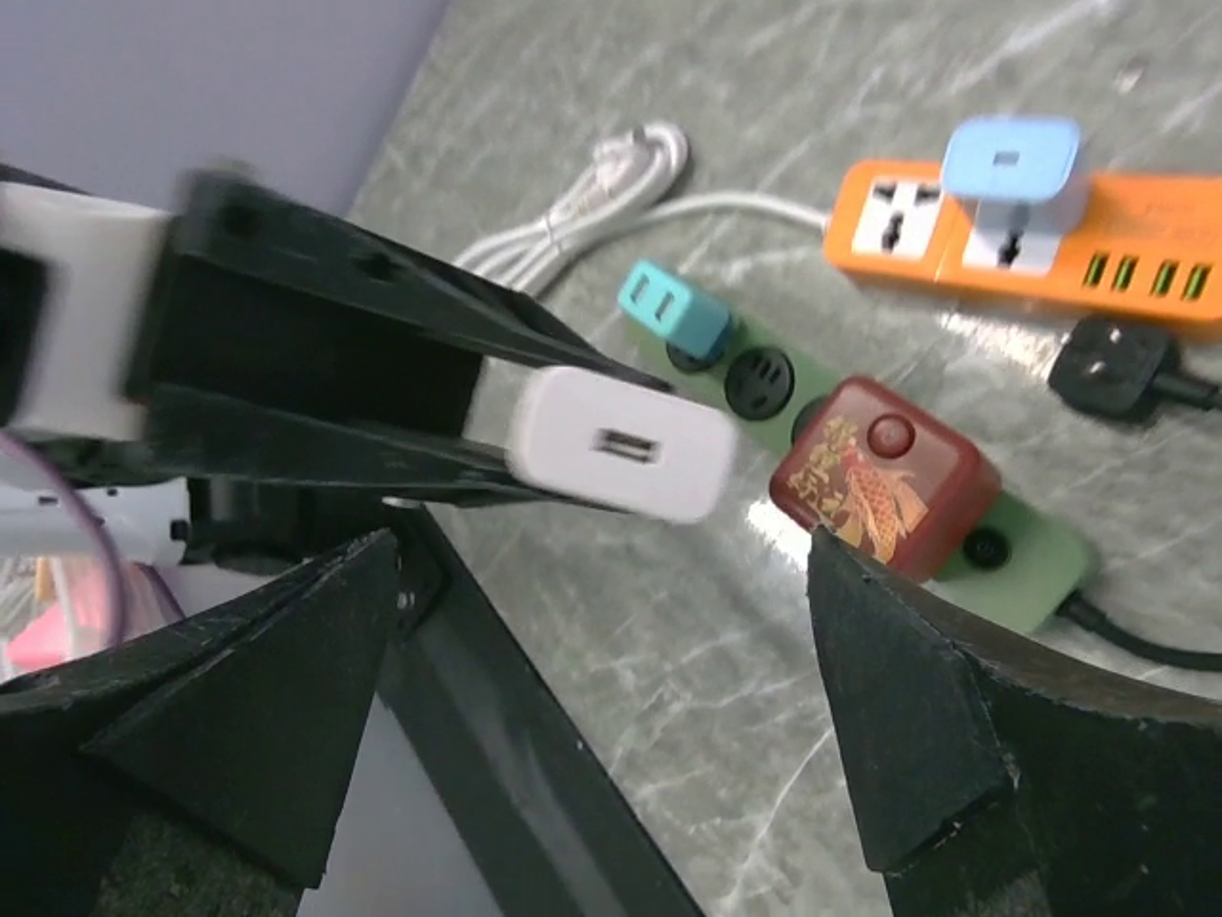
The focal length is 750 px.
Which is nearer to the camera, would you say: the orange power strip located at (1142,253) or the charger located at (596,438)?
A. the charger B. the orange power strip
A. the charger
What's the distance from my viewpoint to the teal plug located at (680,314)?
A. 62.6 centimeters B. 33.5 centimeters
B. 33.5 centimeters
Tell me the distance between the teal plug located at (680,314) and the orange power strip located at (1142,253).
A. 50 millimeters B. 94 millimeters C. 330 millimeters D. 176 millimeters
D. 176 millimeters
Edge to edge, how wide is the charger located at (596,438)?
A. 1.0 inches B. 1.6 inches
A. 1.0 inches
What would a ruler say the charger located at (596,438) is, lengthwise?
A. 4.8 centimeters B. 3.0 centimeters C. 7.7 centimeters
A. 4.8 centimeters
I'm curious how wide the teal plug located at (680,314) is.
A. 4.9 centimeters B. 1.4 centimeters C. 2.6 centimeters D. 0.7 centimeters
C. 2.6 centimeters
